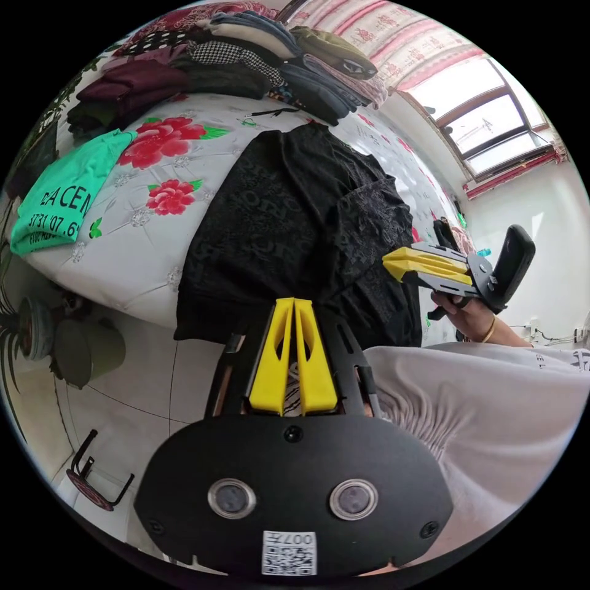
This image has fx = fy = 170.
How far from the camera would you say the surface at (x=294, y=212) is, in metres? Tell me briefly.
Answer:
From the viewpoint of this photo, the surface at (x=294, y=212) is 0.261 m away.
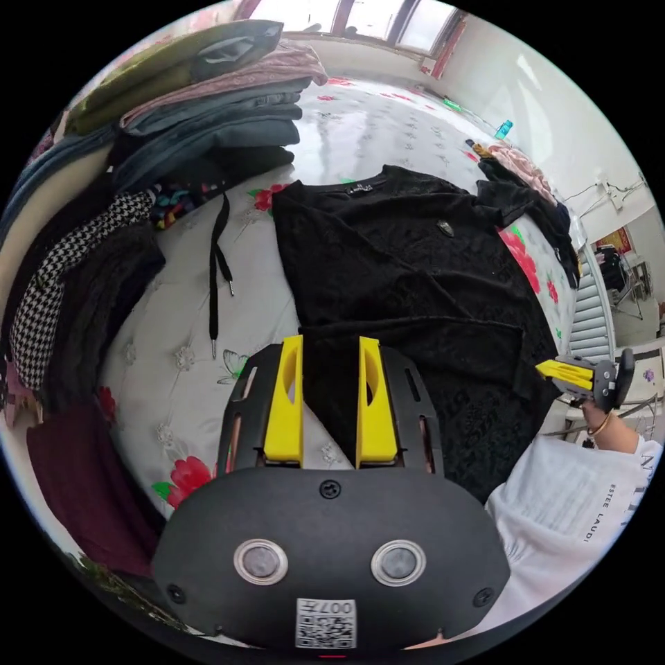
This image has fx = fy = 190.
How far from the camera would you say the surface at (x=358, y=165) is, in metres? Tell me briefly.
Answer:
From the viewpoint of this photo, the surface at (x=358, y=165) is 0.286 m away.
